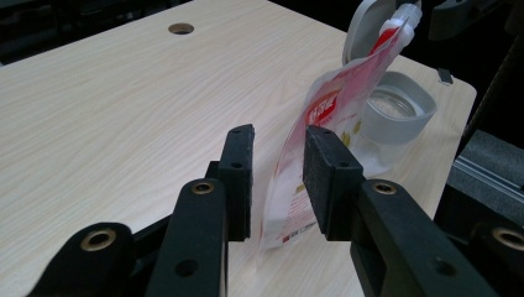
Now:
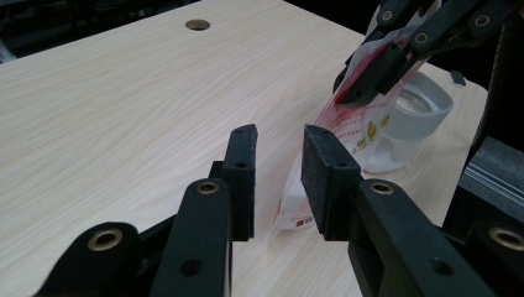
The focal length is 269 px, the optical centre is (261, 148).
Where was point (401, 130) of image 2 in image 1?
[384, 135]
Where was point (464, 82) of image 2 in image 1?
[451, 80]
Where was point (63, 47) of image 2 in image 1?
[41, 56]
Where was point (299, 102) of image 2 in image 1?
[285, 105]
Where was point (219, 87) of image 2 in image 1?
[202, 93]
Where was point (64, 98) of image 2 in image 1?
[42, 109]
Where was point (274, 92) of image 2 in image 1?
[259, 96]
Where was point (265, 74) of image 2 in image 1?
[249, 78]
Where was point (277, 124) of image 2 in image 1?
[262, 129]
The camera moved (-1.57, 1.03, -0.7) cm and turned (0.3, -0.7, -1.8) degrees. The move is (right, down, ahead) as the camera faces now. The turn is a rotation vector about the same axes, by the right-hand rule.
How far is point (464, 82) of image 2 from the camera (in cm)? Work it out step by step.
Same point in image 1: (451, 80)
Lens distortion: small
Corrected for the turn = (451, 80) rotated by (-0.3, 0.7, 1.8) degrees = (458, 87)
Parallax in x = 458 − 464 = -6 px, too small to triangulate
Depth by eye ≈ 49.5 cm
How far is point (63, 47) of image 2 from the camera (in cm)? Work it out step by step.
Same point in image 1: (41, 56)
Lens distortion: small
Corrected for the turn = (41, 56) rotated by (-0.3, 0.7, 1.8) degrees = (50, 52)
Parallax in x = 50 − 63 = -13 px
Pixels from centre = 50 − 261 = -211 px
Depth = (focal length × move right − pixels from centre × move ahead) / parallax = (269 × (-1.57) − (-211) × (-0.7)) / (-13) = (-422.33 − 147.7) / (-13) = -570.03 / (-13) = 43.8 cm
